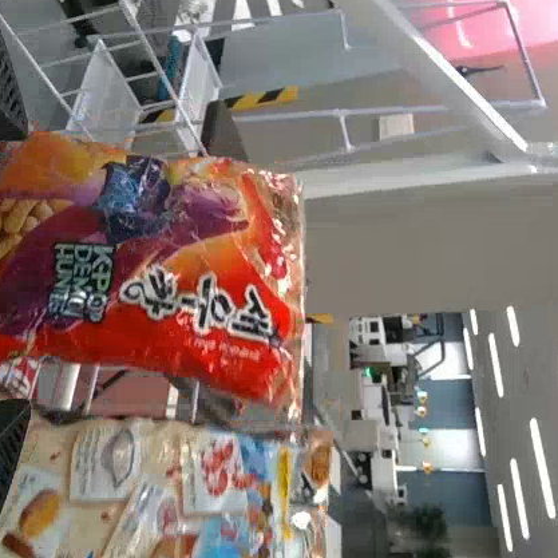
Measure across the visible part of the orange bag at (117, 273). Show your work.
True size ~ 12.0 cm
Edge pixels: (111, 363), (127, 153)
Size in the image = sqrt((127 - 111)**2 + (363 - 153)**2) = 211 px
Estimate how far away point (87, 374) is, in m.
0.364
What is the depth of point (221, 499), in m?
0.236
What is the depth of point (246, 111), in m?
2.156
